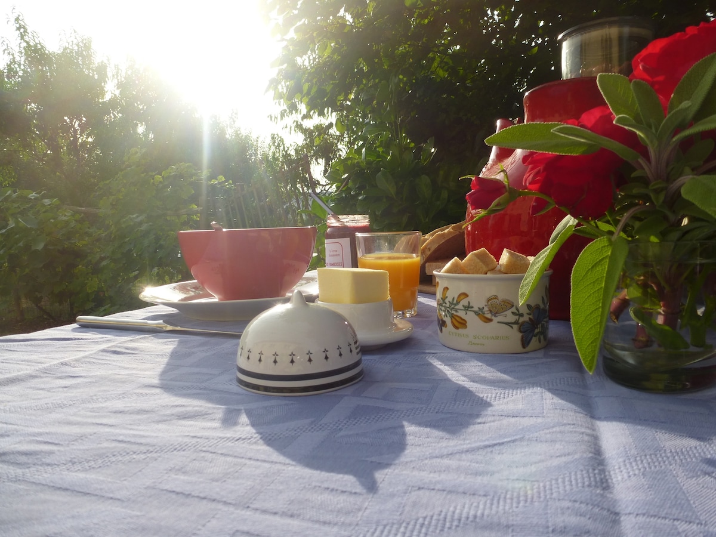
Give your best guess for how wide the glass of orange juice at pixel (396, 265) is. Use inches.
2.7 inches
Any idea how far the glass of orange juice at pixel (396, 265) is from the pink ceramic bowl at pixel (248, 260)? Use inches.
6.2 inches
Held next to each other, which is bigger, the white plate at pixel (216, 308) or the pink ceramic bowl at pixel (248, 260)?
the white plate
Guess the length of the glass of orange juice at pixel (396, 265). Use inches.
3.8 inches
